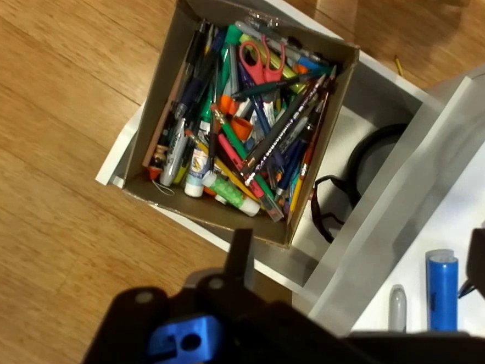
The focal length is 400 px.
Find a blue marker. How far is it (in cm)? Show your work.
Position in the image: (440, 260)
Endpoints: (427, 290), (457, 290)
Size in pixels = 457 - 427 = 30 px
Actual size ≈ 1.8 cm
Distance = focal length * actual size / size in pixels = 400 * 1.8 / 30 = 24.0 cm
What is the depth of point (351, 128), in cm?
64.8
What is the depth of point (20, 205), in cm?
103.3
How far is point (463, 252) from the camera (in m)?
0.262
